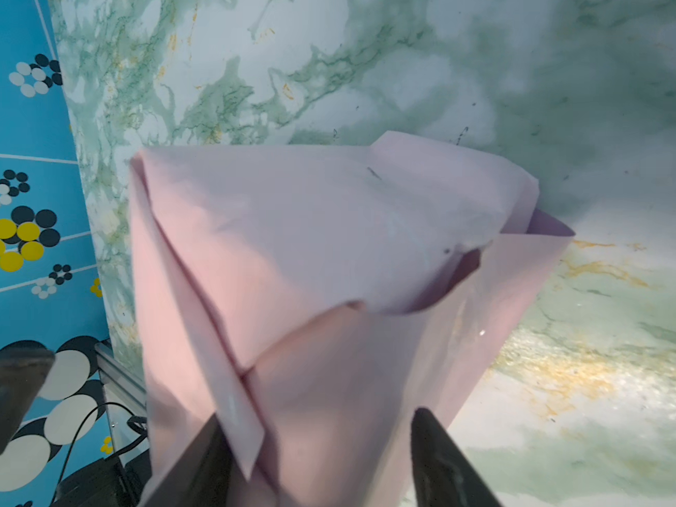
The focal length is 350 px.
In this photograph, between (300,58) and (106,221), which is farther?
(106,221)

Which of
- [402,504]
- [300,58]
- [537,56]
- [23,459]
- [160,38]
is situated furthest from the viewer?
[23,459]

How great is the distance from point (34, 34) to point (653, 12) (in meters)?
0.718

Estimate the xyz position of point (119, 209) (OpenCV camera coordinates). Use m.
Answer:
(-0.280, -0.053, 0.426)

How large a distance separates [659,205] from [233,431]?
15.9cm

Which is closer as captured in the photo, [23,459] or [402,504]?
[402,504]

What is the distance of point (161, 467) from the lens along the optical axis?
0.118 meters

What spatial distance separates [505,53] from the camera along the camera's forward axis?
0.146m

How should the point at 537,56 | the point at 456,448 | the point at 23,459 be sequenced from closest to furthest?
the point at 456,448 < the point at 537,56 < the point at 23,459

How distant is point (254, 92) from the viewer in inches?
9.39

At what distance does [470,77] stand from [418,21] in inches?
1.49

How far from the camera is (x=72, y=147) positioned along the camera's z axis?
1.781ft

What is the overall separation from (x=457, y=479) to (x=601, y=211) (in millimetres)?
121

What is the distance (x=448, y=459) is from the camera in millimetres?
76

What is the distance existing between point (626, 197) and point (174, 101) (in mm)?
327

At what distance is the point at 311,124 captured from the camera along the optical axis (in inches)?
8.47

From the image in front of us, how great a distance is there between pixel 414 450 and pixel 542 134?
0.415 feet

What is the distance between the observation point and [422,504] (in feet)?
0.277

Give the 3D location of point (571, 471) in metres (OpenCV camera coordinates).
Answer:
(0.107, 0.094, 0.172)

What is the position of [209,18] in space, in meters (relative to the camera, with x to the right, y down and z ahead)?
(-0.099, -0.169, 0.249)

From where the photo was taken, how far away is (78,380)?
1.960ft

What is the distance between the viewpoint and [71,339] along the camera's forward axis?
1.901ft

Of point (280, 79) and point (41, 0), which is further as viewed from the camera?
point (41, 0)
